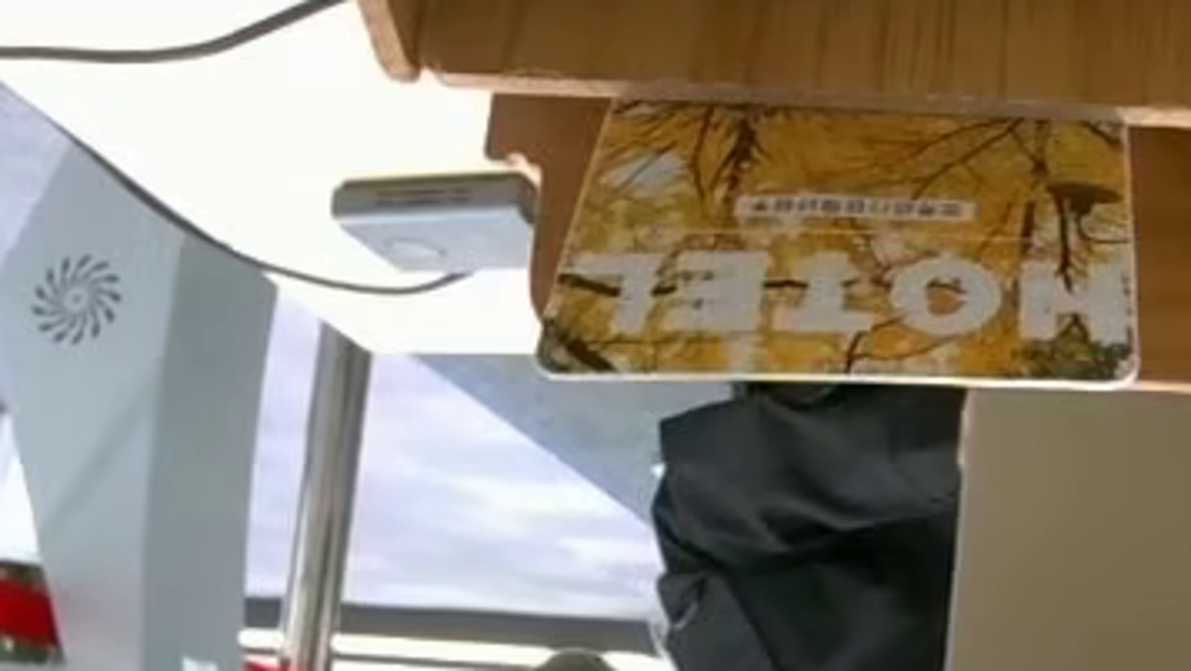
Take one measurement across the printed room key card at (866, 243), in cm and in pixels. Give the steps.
Actual size ~ 5.7 cm
Edge pixels: (567, 238), (1131, 249)
Size in the image = sqrt((1131 - 567)**2 + (249 - 238)**2) = 564 px
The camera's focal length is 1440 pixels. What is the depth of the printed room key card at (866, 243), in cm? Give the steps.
Distance = focal length * actual size / size in the image = 1440 * 5.7 / 564 = 14.6 cm
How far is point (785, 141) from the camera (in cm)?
15.5
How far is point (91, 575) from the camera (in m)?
1.261
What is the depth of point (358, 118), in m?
0.464
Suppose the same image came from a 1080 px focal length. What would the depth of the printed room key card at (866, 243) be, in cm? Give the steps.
Distance = focal length * actual size / size in the image = 1080 * 5.7 / 564 = 10.9 cm
